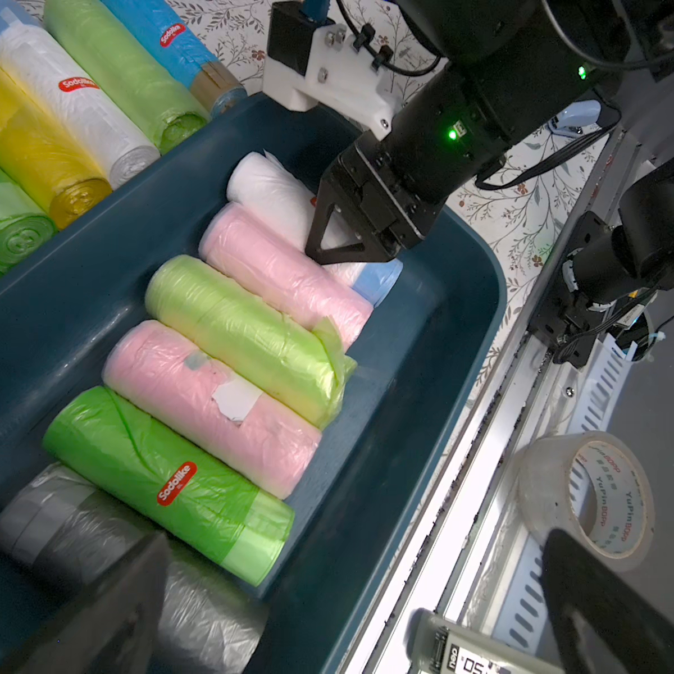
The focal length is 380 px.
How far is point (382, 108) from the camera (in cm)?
22.4
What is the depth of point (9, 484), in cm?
22.2
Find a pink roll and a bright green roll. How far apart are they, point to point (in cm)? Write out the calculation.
Pink roll: pixel (242, 249), depth ≈ 27.0 cm
Bright green roll: pixel (294, 361), depth ≈ 24.3 cm
Gap in the image plane ≈ 8.4 cm
Depth gap = 27.0 - 24.3 = 2.7 cm
Straight-line distance = √(gap in the image plane² + depth gap²) = √(8.4² + 2.7²) = 8.8 cm
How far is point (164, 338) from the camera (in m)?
0.231
